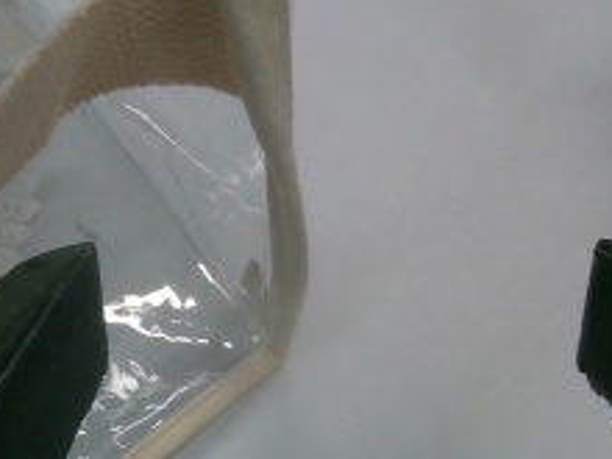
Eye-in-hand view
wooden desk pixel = not in this picture
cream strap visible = yes
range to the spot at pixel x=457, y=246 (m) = 0.33
